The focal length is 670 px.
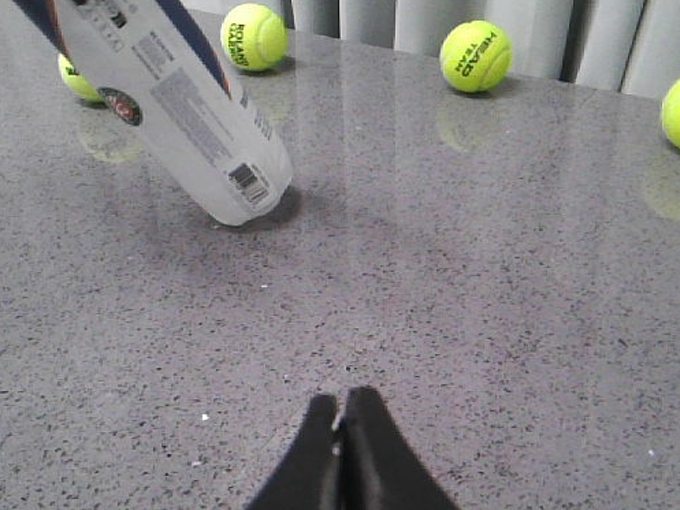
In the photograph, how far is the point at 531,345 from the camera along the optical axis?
0.374m

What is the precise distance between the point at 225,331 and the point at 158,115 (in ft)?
0.433

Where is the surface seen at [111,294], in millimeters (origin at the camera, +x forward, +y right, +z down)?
(420, -142, 25)

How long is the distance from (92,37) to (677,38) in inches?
19.82

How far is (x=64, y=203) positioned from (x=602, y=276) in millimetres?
386

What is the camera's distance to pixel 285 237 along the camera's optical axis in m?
0.468

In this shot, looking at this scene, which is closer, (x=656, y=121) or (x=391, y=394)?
(x=391, y=394)

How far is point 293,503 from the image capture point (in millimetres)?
79

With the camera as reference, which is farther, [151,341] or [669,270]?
[669,270]

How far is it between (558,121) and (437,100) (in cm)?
11.6

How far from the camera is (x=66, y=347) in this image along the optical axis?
1.254ft

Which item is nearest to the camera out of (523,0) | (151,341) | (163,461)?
(163,461)

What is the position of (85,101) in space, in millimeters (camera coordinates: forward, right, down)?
(671, -251, -151)

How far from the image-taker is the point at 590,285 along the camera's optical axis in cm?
41.5

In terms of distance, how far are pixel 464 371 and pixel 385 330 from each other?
53mm

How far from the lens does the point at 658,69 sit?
62.6 centimetres

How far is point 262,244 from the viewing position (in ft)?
1.511

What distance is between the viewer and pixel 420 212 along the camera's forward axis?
1.603 ft

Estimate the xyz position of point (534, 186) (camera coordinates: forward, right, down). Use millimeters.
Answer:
(515, 148, -52)

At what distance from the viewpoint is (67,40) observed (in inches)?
14.21

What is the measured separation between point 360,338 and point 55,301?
19.1 centimetres

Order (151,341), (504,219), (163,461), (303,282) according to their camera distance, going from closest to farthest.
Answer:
(163,461)
(151,341)
(303,282)
(504,219)

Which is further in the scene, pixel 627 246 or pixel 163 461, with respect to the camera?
pixel 627 246
